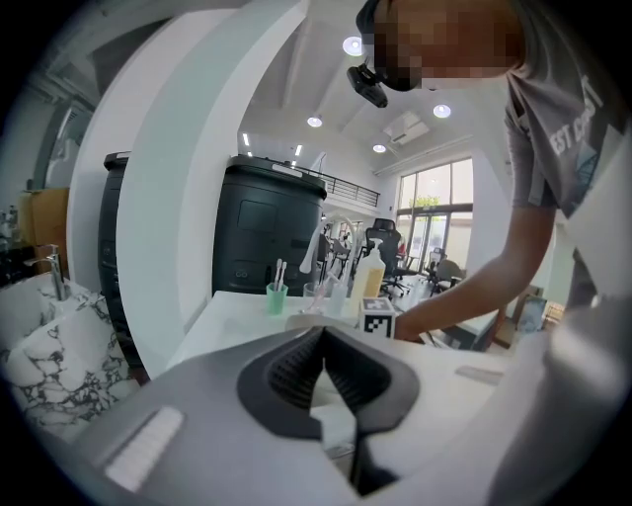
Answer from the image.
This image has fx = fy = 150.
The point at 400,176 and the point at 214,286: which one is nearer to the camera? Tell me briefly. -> The closer one is the point at 214,286.
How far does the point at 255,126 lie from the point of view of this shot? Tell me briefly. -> About 3.97 meters from the camera.
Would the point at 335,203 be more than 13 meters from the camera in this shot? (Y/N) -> N
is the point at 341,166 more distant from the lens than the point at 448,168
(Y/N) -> Y
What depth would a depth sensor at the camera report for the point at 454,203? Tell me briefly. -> Approximately 3.65 meters.
